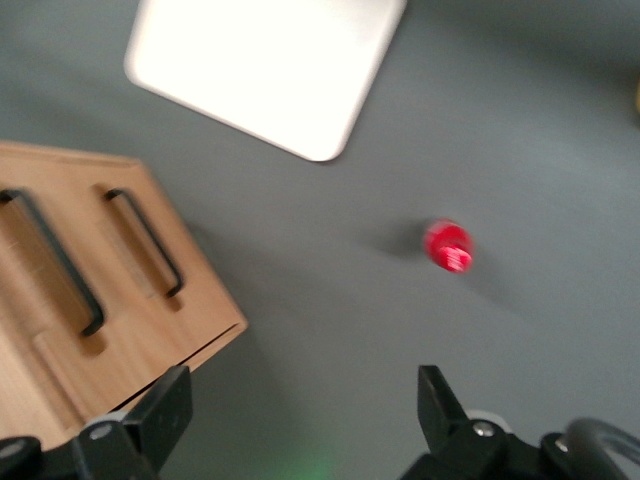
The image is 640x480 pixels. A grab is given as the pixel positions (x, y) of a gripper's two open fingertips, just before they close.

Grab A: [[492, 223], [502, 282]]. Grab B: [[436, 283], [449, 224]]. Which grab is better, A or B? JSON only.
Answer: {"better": "B", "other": "misses"}

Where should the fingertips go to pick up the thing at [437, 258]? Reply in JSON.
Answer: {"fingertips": [[448, 287], [451, 222]]}

